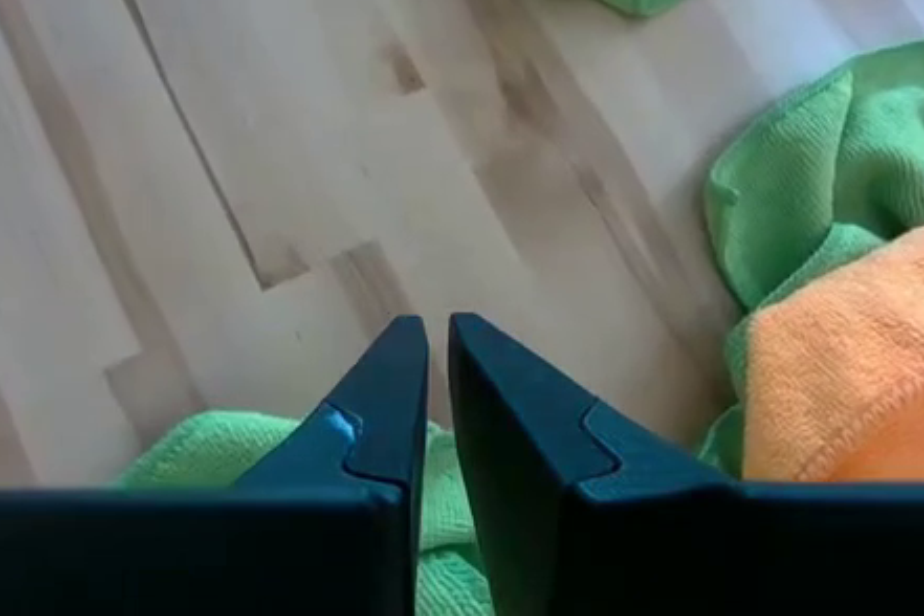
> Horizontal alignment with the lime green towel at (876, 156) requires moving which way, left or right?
To grasp the lime green towel at (876, 156), the jaws have to slide right.
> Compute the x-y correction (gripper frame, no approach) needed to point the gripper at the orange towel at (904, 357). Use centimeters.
The sideways and vertical offset from the gripper's axis to the orange towel at (904, 357) is 13.7 cm to the right and 4.4 cm down.
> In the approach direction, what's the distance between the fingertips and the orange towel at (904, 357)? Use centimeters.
Projected onto the approach axis, the distance from the fingertips to the orange towel at (904, 357) comes to 7.2 cm.
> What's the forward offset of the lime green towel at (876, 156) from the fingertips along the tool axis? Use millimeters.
The approach-axis offset between the TCP and the lime green towel at (876, 156) is 154 mm.
